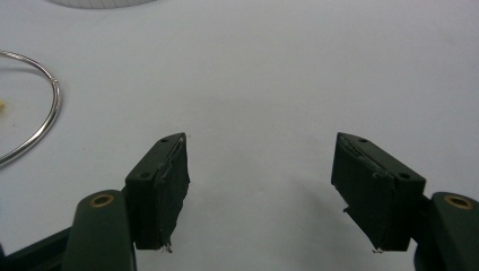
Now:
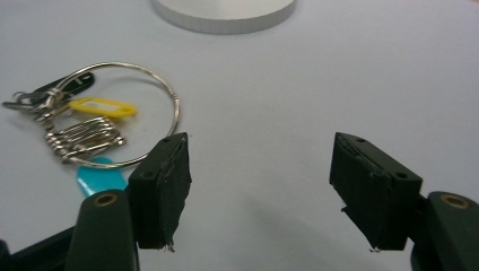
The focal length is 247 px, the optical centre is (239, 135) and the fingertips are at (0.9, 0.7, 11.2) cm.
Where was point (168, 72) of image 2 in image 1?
[49, 57]
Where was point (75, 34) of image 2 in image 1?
out of view
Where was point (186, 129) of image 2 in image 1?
[70, 120]
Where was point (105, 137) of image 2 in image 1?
out of view
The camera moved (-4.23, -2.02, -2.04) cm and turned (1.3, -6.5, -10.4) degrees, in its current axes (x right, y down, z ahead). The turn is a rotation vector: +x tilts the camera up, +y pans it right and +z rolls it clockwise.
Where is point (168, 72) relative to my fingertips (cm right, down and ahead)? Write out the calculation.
In image 1: (49, 57)
Lens distortion: small
With the camera's turn undone = (49, 57) rotated by (-1.3, 6.5, 10.4) degrees = (106, 40)
Parallax in x = 106 - 168 = -62 px
Pixels from centre = 106 - 239 = -133 px
Depth = (focal length × move right - pixels from centre × move ahead) / parallax = (247 × (-4.23) - (-133) × (-2.04)) / (-62) = (-1044.81 - 271.32) / (-62) = -1316.13 / (-62) = 21.2 cm
Right of the camera = (x - centre x) × depth / focal length = (168 - 239) × 21.2 / 247 = -6.1 cm
Down from the camera = (y - centre y) × depth / focal length = (72 - 135) × 21.2 / 247 = -5.4 cm
Offset = (right, down, depth) - fingertips = (-6.1, -5.4, 21.2) - (0.9, 0.7, 11.2) = (-7.0, -6.1, 10.0) cm
Is that point where the fingertips would close? no
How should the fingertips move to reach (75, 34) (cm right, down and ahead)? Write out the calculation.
In image 1: out of view, so can't triangulate
Estimated depth ≈ 23.7 cm
Right of the camera ≈ -15.9 cm
Down from the camera ≈ -9.8 cm
Offset = (right, down, depth) - fingertips = (-15.9, -9.8, 23.7) - (0.9, 0.7, 11.2) = (-16.8, -10.5, 12.5) cm
Is that point where the fingertips would close? no
